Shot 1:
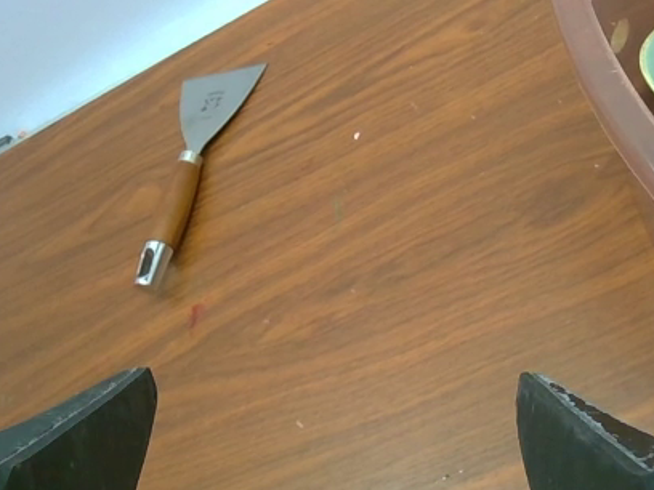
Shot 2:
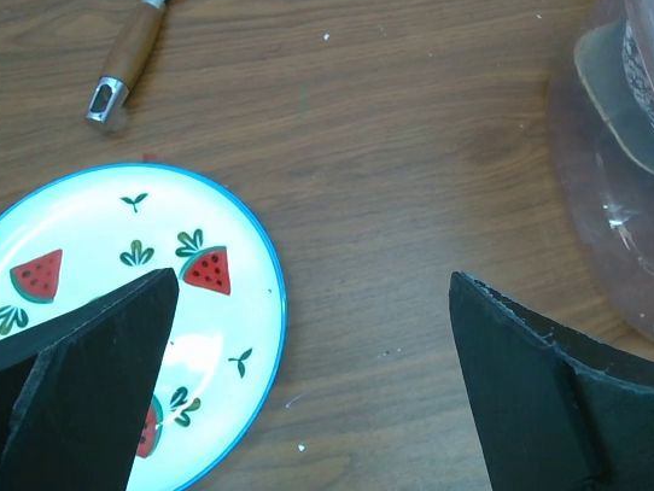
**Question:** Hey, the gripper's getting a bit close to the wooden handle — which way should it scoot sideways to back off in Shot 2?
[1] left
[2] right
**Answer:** 2

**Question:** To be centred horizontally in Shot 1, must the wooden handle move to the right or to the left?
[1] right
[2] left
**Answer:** 1

